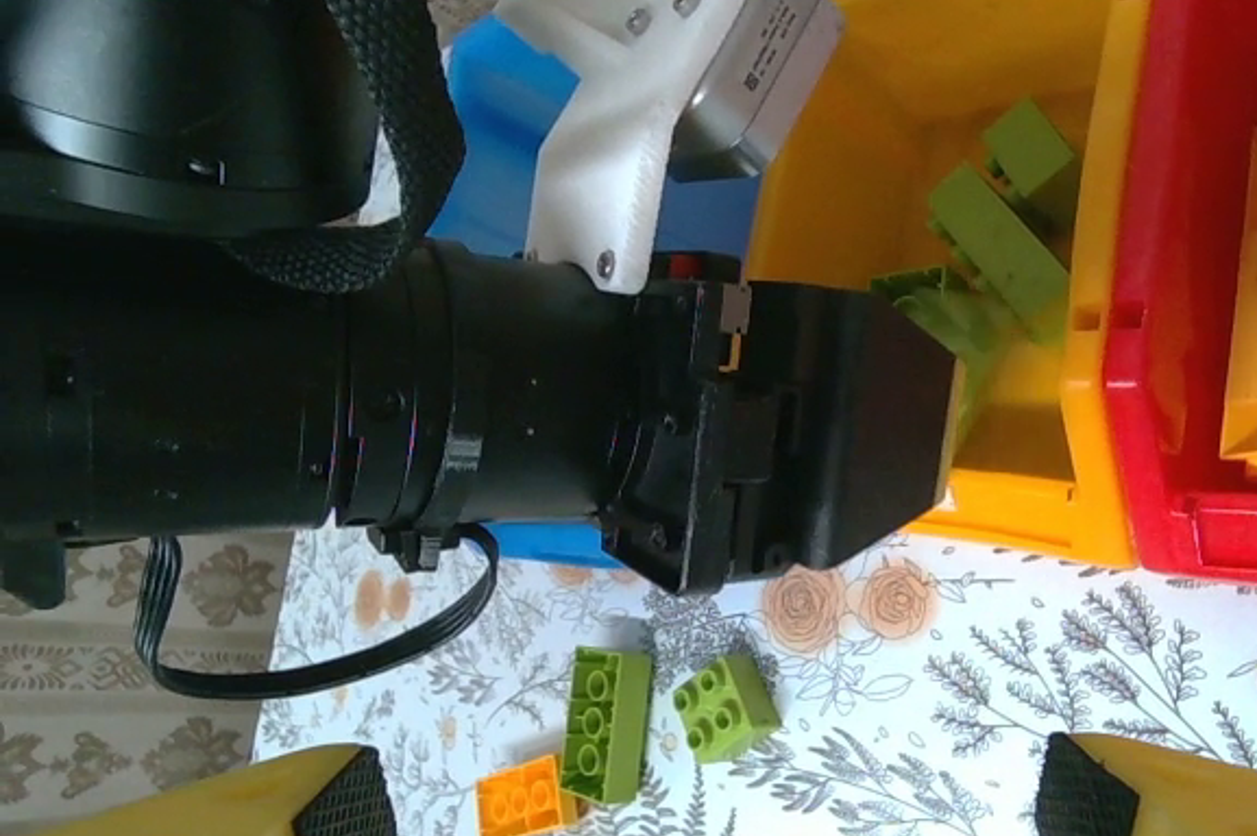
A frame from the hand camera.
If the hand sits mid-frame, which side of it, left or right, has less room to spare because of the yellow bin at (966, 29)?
Right

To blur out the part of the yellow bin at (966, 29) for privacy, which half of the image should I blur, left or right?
Right

